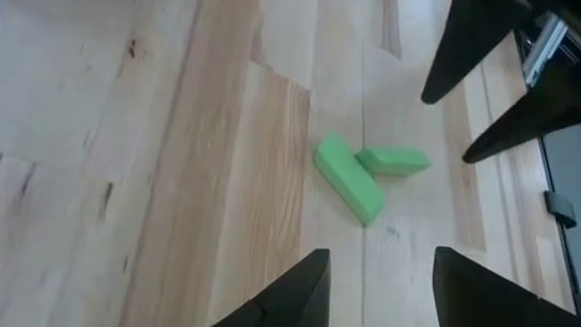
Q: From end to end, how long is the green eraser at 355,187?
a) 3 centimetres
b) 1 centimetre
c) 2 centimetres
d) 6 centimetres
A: d
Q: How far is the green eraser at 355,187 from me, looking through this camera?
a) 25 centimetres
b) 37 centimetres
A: a
